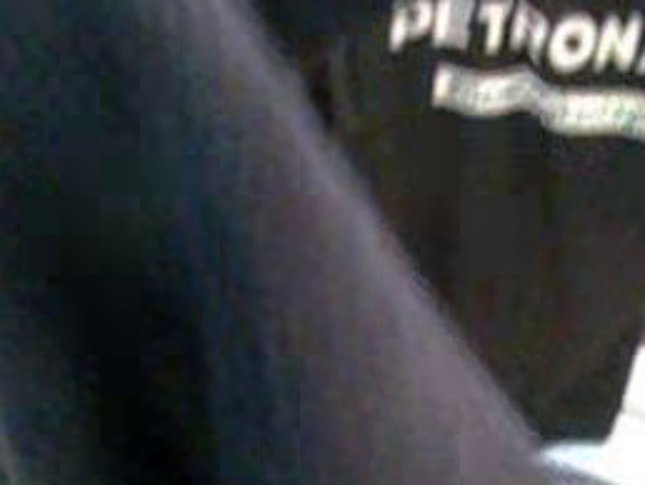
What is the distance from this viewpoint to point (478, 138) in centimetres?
72.3

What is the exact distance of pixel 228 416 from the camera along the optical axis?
6.6cm

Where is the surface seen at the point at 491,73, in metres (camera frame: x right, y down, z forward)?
(0.117, -0.116, 0.701)

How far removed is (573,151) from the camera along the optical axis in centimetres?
73.1

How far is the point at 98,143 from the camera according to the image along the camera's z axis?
0.215ft

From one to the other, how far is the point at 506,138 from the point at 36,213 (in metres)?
0.679

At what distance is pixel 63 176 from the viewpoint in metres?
0.067

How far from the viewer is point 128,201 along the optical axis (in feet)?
0.216

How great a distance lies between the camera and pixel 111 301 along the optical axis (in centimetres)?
6.8

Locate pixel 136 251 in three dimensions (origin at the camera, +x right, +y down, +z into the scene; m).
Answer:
(-0.012, 0.001, 0.066)

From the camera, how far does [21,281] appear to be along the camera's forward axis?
0.226 ft

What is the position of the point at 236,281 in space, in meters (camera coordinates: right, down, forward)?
(-0.005, 0.002, 0.065)

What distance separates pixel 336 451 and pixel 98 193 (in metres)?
0.022

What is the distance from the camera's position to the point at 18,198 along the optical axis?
68 millimetres
